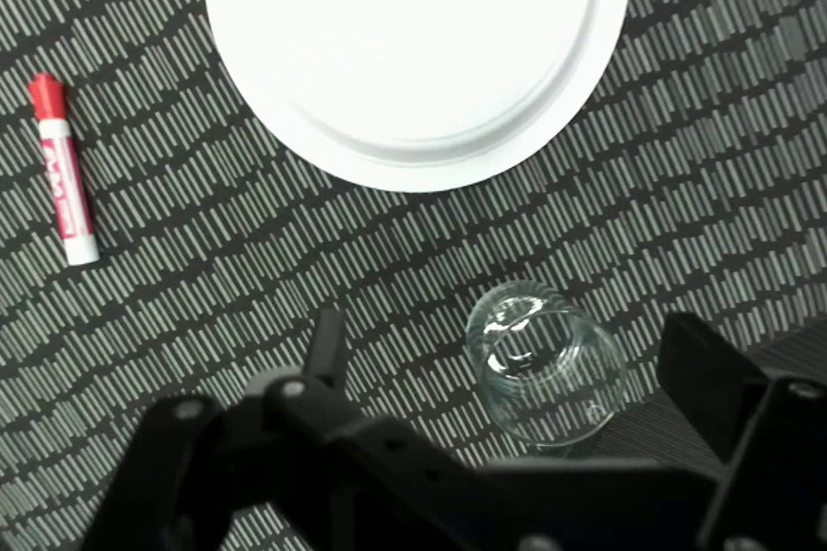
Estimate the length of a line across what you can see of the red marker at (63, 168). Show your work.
Physical span ≈ 12.1 cm
Edge pixels: (43, 73), (84, 264)
Span in pixels = √((84 - 43)² + (264 - 73)²) = 195 px
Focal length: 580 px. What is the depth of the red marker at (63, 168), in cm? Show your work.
Depth = focal length · physical span / span in pixels = 580 · 12.1 / 195 = 36.0 cm
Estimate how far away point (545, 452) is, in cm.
42.7
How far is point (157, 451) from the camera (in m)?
0.096
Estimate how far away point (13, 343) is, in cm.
40.4
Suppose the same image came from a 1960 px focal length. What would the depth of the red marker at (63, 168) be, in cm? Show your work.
Depth = focal length · physical span / span in pixels = 1960 · 12.1 / 195 = 121.6 cm
